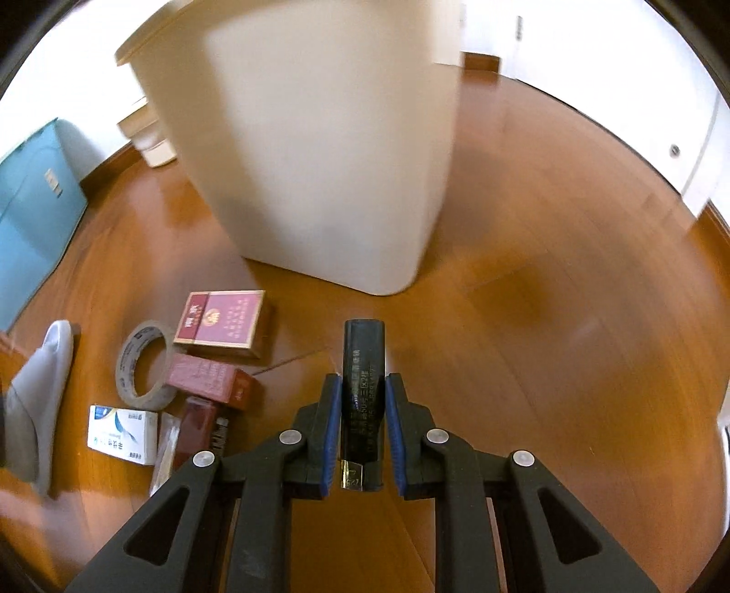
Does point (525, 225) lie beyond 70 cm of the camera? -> no
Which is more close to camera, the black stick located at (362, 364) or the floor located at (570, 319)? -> the black stick
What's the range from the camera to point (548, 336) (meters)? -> 0.230 m
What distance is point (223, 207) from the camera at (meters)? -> 0.223 m
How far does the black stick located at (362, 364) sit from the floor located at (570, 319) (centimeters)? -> 24.9 cm
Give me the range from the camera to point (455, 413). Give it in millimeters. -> 208 mm
